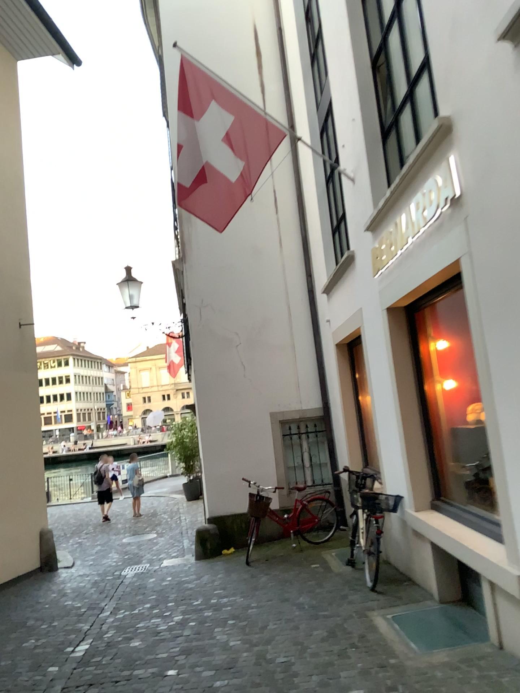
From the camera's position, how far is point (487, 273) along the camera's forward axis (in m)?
3.36

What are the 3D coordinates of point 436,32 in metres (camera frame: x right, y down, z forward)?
(1.14, -1.98, 3.72)

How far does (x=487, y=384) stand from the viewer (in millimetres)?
3451

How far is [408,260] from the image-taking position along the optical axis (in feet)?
14.7

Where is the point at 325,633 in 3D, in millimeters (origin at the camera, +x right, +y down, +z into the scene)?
(512, 2279, 4465)

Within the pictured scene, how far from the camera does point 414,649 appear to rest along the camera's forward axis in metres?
3.93

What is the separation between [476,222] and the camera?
132 inches

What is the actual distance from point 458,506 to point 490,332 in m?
1.74

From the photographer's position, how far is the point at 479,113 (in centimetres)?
316

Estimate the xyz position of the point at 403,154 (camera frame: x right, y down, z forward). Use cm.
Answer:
(124, -158, 493)

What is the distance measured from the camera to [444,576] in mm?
4586

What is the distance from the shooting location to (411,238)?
4.38 m

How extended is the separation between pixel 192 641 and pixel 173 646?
0.16 m

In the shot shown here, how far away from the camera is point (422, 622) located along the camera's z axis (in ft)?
14.2
